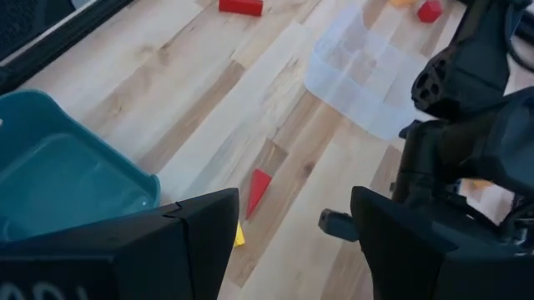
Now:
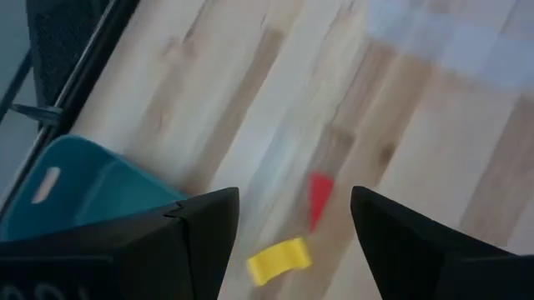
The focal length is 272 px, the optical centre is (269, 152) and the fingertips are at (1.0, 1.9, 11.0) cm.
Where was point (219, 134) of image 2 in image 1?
[178, 130]
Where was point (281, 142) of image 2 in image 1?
[231, 145]
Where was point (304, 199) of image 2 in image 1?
[245, 191]
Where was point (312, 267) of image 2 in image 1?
[244, 247]
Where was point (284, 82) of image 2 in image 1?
[240, 103]
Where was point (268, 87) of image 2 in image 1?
[225, 104]
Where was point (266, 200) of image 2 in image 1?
[212, 188]
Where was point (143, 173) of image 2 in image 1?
[106, 143]
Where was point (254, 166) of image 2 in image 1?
[206, 160]
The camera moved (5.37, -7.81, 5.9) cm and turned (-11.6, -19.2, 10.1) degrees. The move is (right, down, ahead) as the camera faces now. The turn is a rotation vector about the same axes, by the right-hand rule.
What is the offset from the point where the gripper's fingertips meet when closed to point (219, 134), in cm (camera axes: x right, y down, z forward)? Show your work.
In image 1: (178, 130)
Lens distortion: small
Without the rotation = (178, 130) rotated by (11.6, 19.2, -10.1) degrees = (264, 84)
Disparity in y = 84 - 134 = -50 px
Pixels from centre = 84 - 152 = -68 px
Depth = (focal length × move down - pixels from centre × move ahead) / disparity = (272 × (-7.81) - (-68) × 5.9) / (-50) = (-2124.32 - (-401.2)) / (-50) = -1723.12 / (-50) = 34.5 cm
Right of the camera = (x - centre x) × depth / focal length = (219 - 269) × 34.5 / 272 = -6.3 cm
Down from the camera = (y - centre y) × depth / focal length = (134 - 152) × 34.5 / 272 = -2.3 cm
From the fingertips = (right, down, depth) - fingertips = (-6.3, -2.3, 34.5) - (1.0, 1.9, 11.0) = (-7.3, -4.2, 23.5) cm
If I closed now, would that point be between the fingertips? no
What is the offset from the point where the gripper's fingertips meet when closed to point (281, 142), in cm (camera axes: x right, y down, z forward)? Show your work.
In image 1: (231, 145)
Lens distortion: small
Without the rotation = (231, 145) rotated by (11.6, 19.2, -10.1) degrees = (317, 87)
Disparity in y = 87 - 142 = -55 px
Pixels from centre = 87 - 152 = -65 px
Depth = (focal length × move down - pixels from centre × move ahead) / disparity = (272 × (-7.81) - (-65) × 5.9) / (-55) = (-2124.32 - (-383.5)) / (-55) = -1740.82 / (-55) = 31.7 cm
Right of the camera = (x - centre x) × depth / focal length = (281 - 269) × 31.7 / 272 = 1.4 cm
Down from the camera = (y - centre y) × depth / focal length = (142 - 152) × 31.7 / 272 = -1.2 cm
From the fingertips = (right, down, depth) - fingertips = (1.4, -1.2, 31.7) - (1.0, 1.9, 11.0) = (0.4, -3.1, 20.7) cm
If I closed now, would that point be between the fingertips? no
